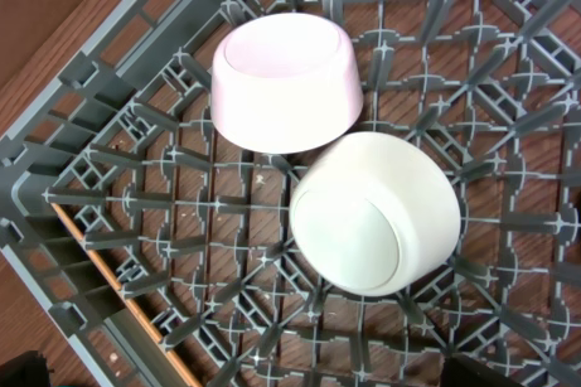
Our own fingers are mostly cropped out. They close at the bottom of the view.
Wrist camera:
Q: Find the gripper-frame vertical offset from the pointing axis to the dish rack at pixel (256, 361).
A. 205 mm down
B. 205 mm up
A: A
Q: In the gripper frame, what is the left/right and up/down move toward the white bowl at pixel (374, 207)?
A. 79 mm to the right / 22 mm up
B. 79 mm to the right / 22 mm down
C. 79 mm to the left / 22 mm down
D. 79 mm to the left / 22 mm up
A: B
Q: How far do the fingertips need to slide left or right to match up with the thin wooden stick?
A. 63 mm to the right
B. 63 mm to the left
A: B
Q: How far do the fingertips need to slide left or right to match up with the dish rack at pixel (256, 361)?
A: 11 mm to the right
